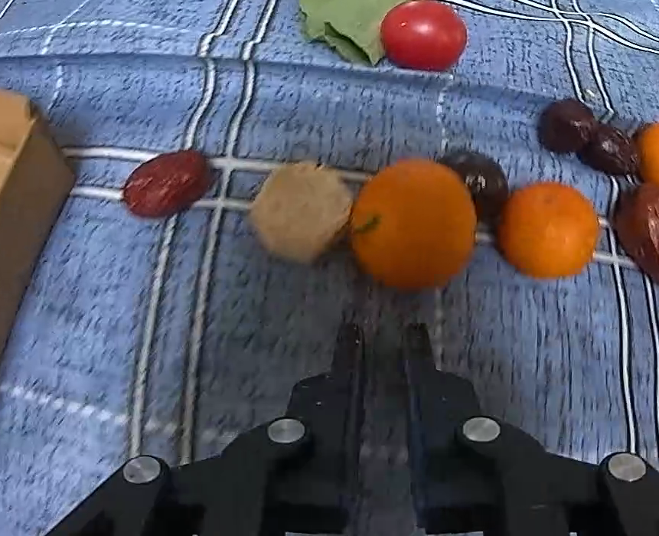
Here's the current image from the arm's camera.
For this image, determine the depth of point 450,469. 2.9 in
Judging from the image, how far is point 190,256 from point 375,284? 2.3 in
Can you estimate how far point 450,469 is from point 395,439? 2.2 in
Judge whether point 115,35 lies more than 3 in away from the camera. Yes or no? Yes
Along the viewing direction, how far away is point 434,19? 6.0 in
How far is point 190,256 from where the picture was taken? 5.6 in
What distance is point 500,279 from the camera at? 5.7 in
